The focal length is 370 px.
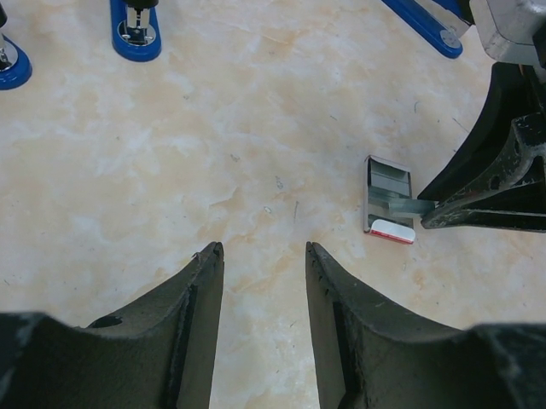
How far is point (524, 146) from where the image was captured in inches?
6.76

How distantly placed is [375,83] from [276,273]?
0.229 m

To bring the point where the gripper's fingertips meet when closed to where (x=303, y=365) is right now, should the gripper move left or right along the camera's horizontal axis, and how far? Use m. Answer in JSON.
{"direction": "right", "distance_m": 0.023}

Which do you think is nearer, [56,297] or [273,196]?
[56,297]

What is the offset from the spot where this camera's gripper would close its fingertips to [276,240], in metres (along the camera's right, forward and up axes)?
(0.006, 0.110, -0.006)

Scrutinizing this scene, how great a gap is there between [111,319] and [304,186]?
0.737ft

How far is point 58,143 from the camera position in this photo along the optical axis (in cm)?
23.6

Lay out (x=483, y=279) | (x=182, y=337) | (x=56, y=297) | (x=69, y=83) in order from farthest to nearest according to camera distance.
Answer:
(x=483, y=279) → (x=69, y=83) → (x=56, y=297) → (x=182, y=337)

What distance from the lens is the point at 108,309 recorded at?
0.206 meters

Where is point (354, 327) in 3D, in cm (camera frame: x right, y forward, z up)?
(1.6, 7.1, -2.4)

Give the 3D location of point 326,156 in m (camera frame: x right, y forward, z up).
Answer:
(0.044, 0.307, 0.040)

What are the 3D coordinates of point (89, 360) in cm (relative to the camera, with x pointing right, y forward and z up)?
(-2.1, 4.0, -1.8)

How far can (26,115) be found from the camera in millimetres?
236

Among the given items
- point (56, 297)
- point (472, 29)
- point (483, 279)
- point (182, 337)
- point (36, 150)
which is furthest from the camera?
point (472, 29)

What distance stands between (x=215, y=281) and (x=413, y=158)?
277 mm

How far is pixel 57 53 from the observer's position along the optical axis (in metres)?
0.263

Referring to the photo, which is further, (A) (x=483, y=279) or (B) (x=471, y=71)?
(B) (x=471, y=71)

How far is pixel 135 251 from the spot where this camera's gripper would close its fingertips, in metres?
0.111

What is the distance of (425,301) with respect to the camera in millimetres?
280

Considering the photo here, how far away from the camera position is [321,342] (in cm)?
10.7

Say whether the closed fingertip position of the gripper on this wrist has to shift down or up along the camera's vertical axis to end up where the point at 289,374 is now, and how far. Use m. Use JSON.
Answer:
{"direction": "down", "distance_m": 0.085}

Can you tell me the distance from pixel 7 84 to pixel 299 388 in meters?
0.272

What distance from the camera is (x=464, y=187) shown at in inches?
9.19

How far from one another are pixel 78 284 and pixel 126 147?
9.6 centimetres

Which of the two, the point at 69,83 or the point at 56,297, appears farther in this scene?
the point at 69,83

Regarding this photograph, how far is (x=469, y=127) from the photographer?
38.9 cm

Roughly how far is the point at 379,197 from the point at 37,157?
245 mm
